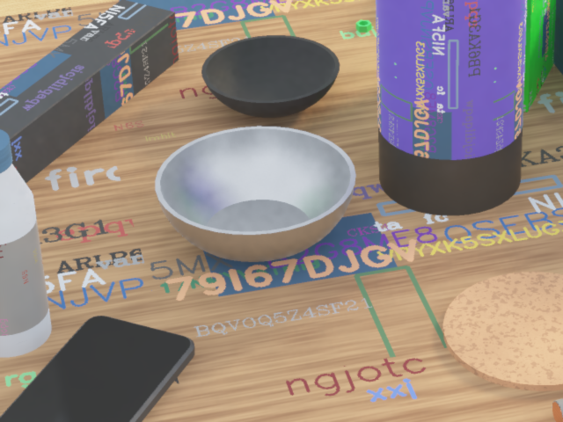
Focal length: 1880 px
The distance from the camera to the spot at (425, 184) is one hundred twelve centimetres.
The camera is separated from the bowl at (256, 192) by one hundred fifteen centimetres.
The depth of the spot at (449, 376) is one hundred centimetres.
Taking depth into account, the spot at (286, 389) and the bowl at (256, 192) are eighteen centimetres apart.
